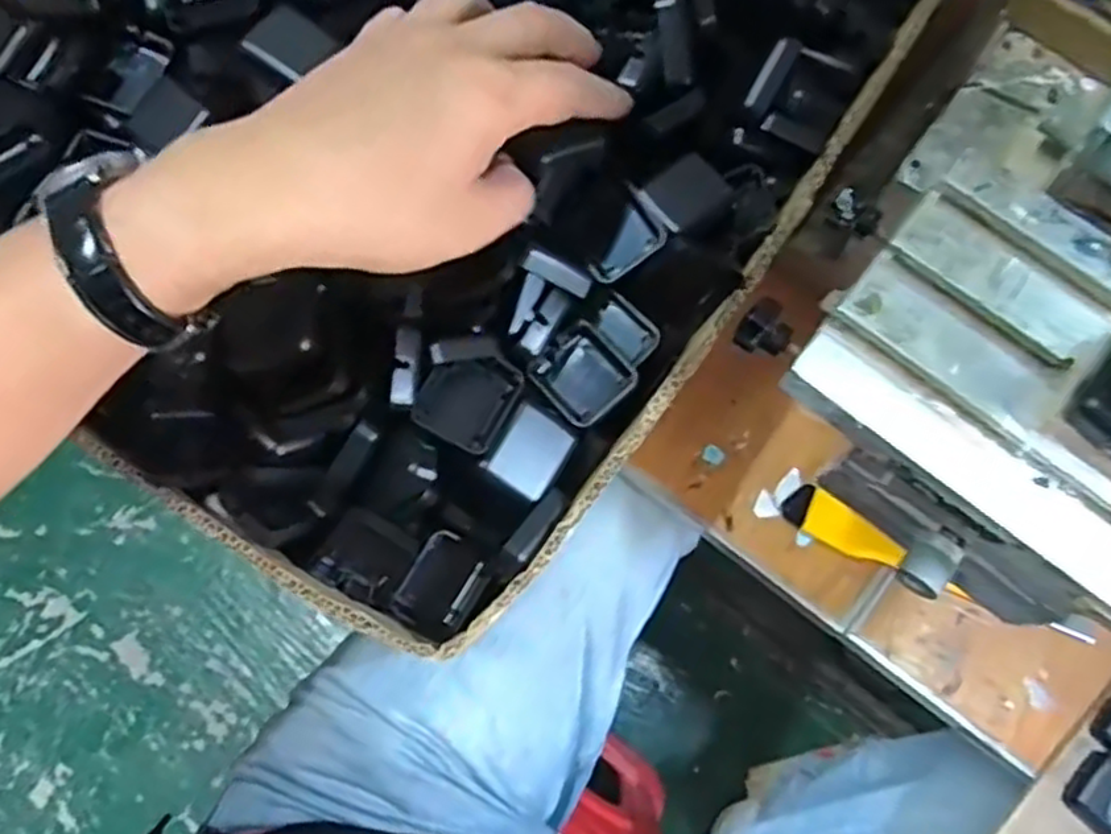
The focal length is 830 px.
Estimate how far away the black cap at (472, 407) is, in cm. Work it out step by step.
Opposite edges: (492, 359), (444, 441)
Real size ~ 4.3 cm
Size in pixels = sqrt((492 - 444)**2 + (441 - 359)**2) = 95 px
Depth = focal length * real size / size in pixels = 830 * 4.3 / 95 = 37.6 cm
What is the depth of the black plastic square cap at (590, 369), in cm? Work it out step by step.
Opposite edges: (549, 347), (611, 411)
Real size ~ 4.3 cm
Size in pixels = sqrt((611 - 549)**2 + (411 - 347)**2) = 89 px
Depth = focal length * real size / size in pixels = 830 * 4.3 / 89 = 40.1 cm
